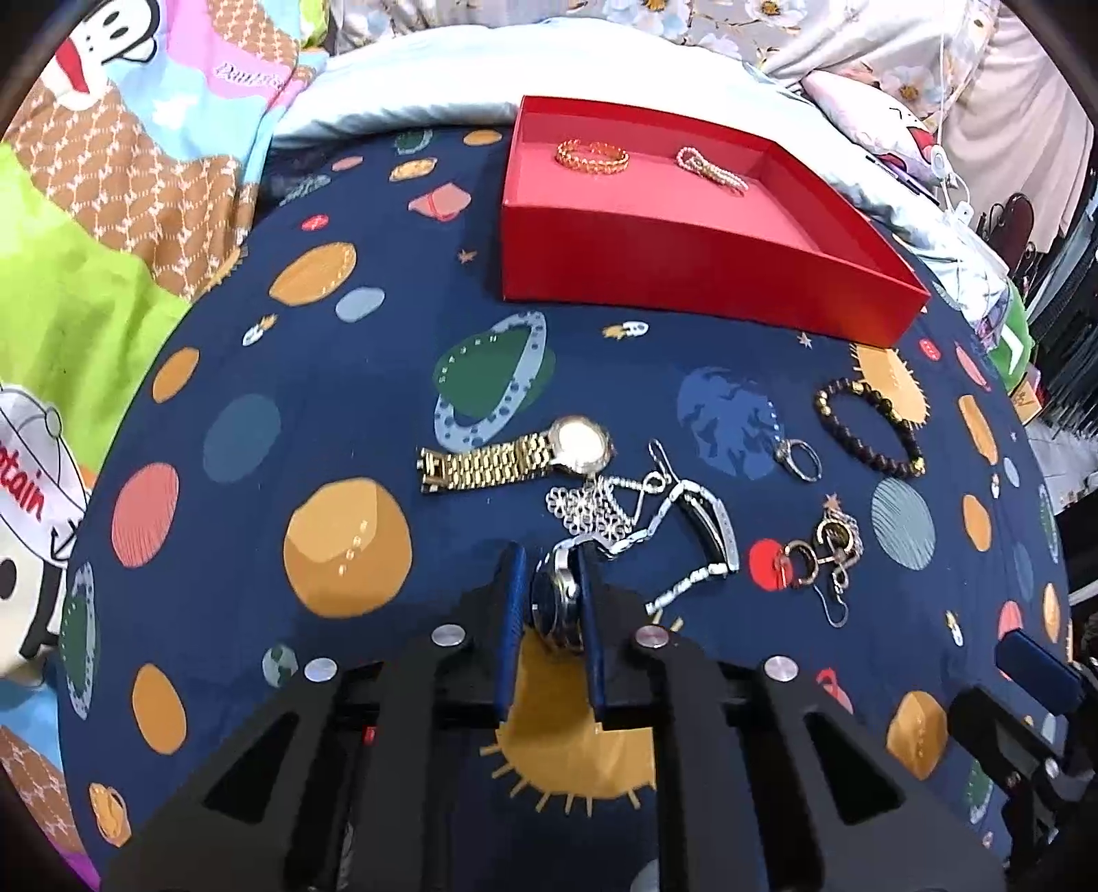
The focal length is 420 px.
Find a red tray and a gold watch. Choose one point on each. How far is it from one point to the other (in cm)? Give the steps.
Red tray: at (653, 237), depth ~ 15.0 cm
Gold watch: at (577, 447), depth ~ 14.2 cm
Gap in the image plane ~ 9.0 cm
Depth gap = 15.0 - 14.2 = 0.8 cm
Straight-line distance = sqrt(gap in the image plane**2 + depth gap**2) = sqrt(9.0**2 + 0.8**2) = 9.0 cm
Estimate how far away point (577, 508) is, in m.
0.137
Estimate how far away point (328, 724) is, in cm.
5.0
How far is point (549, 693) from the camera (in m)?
0.106
